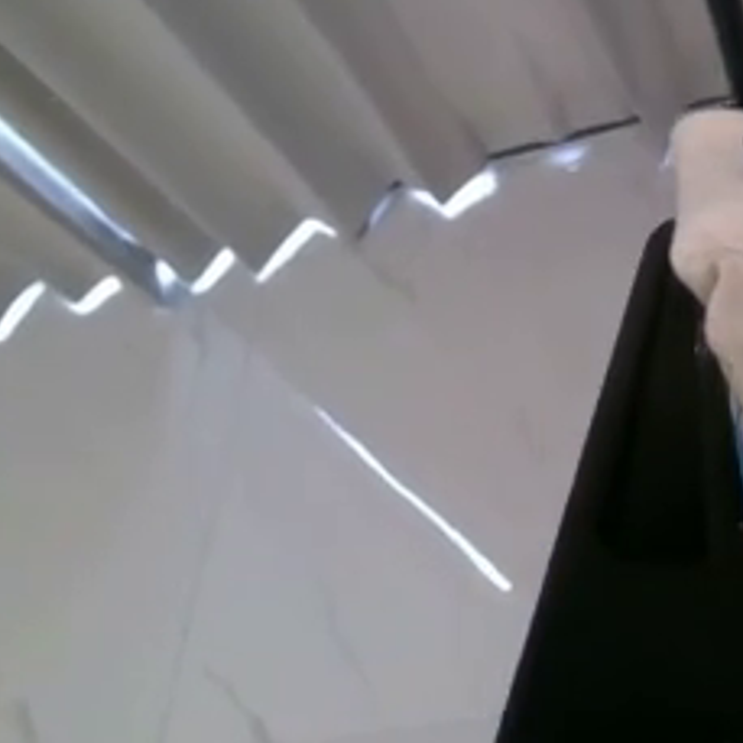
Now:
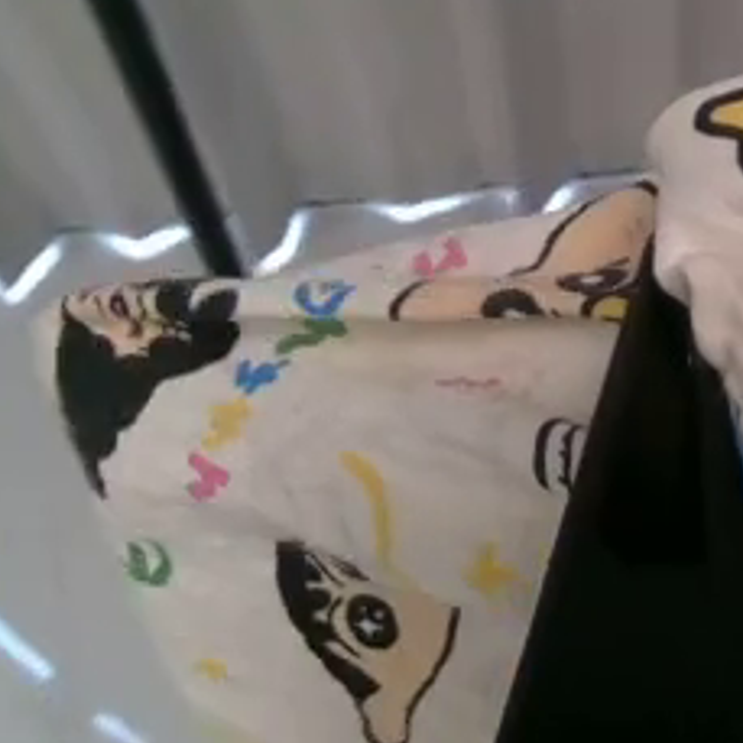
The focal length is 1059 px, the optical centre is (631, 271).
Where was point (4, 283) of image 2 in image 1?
[445, 210]
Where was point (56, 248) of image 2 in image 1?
[488, 173]
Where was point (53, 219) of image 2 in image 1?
[483, 147]
